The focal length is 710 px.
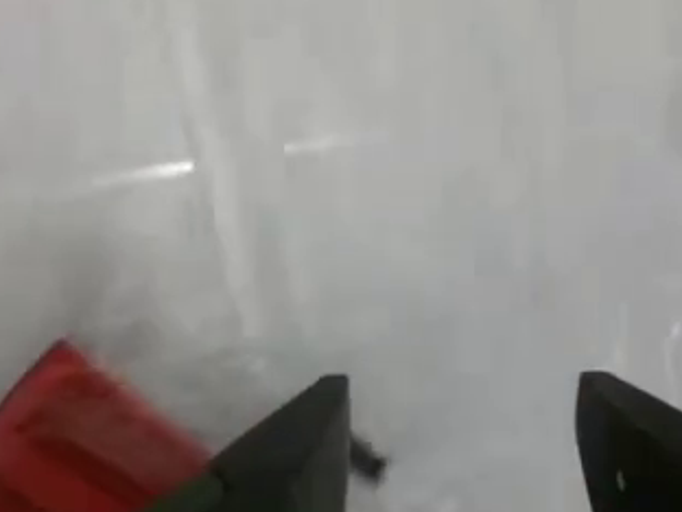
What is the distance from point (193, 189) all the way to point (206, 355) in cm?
3.0

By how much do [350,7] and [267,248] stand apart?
0.167 ft

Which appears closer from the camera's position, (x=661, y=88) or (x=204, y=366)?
(x=204, y=366)

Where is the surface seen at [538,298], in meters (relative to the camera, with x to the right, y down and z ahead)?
(0.045, 0.010, 0.157)

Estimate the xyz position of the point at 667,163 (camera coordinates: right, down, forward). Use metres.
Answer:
(0.082, -0.023, 0.173)

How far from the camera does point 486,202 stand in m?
0.152

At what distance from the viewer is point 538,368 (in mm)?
156

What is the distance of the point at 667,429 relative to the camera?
0.080 metres

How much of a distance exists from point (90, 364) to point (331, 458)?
0.052 meters

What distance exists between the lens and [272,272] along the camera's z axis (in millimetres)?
134

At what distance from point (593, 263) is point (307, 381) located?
2.94 inches

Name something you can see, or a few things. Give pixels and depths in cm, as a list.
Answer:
- red bag (49, 456): 11.4 cm

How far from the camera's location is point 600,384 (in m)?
0.098

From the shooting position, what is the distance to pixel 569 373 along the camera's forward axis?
15.9 cm

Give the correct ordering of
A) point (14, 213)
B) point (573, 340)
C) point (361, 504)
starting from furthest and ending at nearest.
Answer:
point (573, 340) > point (361, 504) > point (14, 213)

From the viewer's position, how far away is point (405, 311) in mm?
144

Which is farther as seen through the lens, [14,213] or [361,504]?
[361,504]

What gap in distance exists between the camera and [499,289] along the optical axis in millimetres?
153
